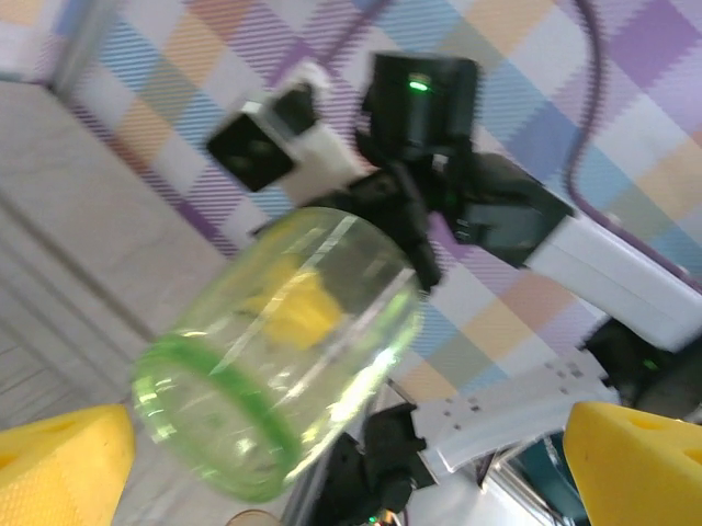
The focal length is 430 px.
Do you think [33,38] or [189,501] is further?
[33,38]

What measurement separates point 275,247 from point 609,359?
39.0 cm

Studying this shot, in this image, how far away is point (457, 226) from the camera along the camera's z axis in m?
0.30

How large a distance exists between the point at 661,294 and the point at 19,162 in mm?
732

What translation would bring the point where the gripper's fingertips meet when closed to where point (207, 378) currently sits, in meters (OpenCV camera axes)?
(-0.036, -0.006, 0.018)

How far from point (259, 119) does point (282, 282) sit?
0.375ft

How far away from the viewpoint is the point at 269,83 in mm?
711

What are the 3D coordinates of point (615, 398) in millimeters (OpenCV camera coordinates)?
(252, 125, 397)

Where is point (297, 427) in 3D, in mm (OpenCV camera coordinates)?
(-13, 44, 115)

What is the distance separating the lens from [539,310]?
723 mm

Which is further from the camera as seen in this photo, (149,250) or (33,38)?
(33,38)

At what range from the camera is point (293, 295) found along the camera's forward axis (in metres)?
0.13

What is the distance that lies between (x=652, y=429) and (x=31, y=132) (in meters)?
0.78

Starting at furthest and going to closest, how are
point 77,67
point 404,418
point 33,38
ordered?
1. point 77,67
2. point 33,38
3. point 404,418

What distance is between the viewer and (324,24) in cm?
66.8

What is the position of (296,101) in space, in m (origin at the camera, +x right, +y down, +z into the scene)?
(-0.024, -0.081, 0.212)

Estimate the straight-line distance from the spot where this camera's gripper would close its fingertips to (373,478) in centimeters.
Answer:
39.6

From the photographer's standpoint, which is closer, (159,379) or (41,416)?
(159,379)

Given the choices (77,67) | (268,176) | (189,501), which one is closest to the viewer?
(268,176)

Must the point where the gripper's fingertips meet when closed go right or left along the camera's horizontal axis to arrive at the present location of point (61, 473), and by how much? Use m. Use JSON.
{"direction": "left", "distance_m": 0.048}

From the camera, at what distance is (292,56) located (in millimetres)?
691

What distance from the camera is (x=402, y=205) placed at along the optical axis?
226 mm

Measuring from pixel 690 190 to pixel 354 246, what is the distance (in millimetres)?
705

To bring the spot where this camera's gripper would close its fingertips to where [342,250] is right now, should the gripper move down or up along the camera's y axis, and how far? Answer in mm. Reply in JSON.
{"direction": "up", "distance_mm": 40}

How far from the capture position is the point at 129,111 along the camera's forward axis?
30.57 inches

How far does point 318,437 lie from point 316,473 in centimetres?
44.4

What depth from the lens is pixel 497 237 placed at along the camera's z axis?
0.30 meters
